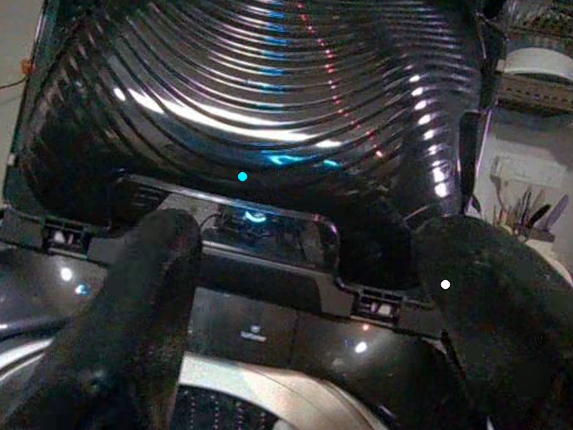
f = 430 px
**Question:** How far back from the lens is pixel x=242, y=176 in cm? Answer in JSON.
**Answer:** {"result_cm": 38.5}

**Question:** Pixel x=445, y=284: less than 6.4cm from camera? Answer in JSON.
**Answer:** {"result": false}

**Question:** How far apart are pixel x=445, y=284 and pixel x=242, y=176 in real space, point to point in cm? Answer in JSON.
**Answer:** {"result_cm": 31.0}

